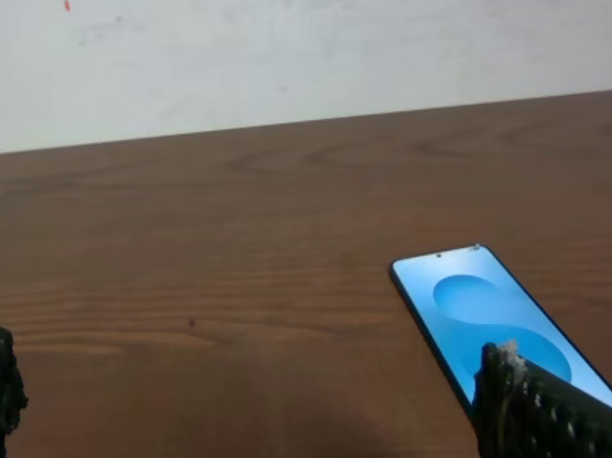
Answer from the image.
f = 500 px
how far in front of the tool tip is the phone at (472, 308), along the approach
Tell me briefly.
18 cm forward.
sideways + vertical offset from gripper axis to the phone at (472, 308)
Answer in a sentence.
It's 14 cm right and 12 cm down.
